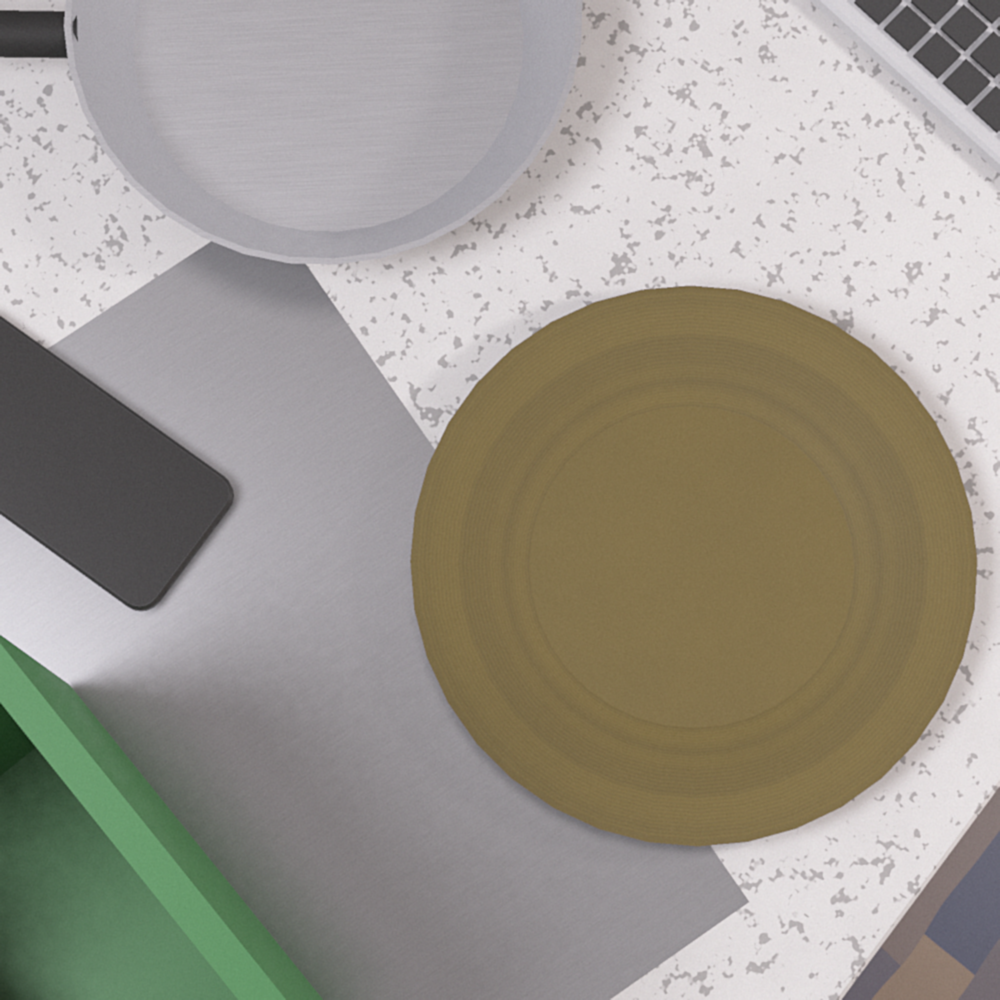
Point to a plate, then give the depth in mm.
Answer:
(693, 565), 1294 mm

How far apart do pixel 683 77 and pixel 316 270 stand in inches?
7.81

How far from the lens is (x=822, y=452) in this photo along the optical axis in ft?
4.269

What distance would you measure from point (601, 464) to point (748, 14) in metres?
0.232

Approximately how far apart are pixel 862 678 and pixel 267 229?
0.346m

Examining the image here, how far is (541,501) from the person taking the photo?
4.261 feet

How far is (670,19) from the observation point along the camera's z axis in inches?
52.92

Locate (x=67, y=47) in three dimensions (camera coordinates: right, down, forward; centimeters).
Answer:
(-20.0, -20.9, 129.4)

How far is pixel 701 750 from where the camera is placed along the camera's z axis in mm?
1276

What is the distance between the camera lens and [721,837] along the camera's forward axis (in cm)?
125.8

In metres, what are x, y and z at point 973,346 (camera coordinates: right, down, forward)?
(0.222, -0.072, 1.316)

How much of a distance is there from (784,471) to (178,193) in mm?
310

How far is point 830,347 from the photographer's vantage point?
4.263 ft

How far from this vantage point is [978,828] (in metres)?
2.139

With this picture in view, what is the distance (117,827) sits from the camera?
1.058 m
